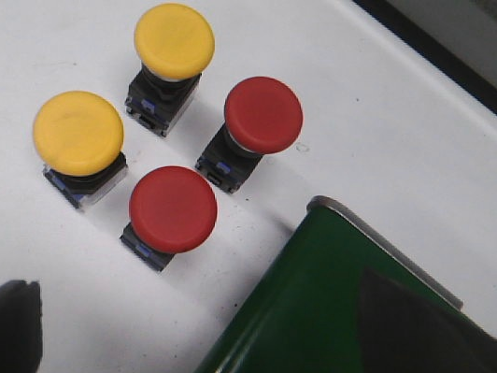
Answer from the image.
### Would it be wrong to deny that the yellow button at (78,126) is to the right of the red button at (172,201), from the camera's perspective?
no

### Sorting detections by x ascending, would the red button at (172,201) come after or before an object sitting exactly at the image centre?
before

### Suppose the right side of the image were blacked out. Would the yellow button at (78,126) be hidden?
no

